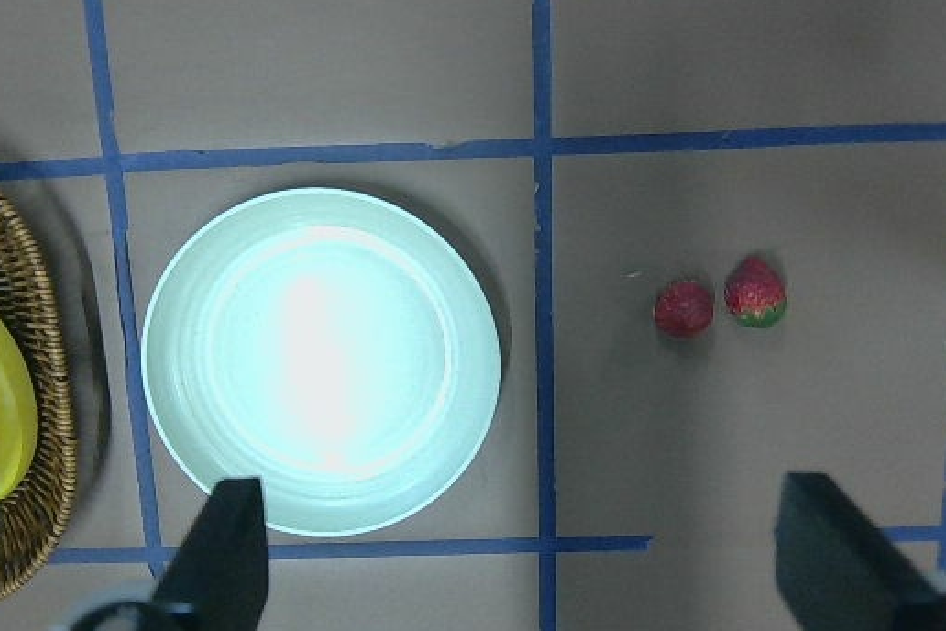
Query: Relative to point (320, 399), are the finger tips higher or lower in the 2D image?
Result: Lower
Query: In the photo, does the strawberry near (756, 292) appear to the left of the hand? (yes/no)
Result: No
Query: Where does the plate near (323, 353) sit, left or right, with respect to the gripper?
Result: Left
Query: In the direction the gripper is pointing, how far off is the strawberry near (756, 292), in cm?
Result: 30.1 centimetres
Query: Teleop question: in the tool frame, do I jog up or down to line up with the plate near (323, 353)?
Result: Down
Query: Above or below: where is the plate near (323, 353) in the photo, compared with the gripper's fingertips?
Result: Above
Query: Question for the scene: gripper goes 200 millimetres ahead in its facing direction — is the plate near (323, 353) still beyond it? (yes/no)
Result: Yes
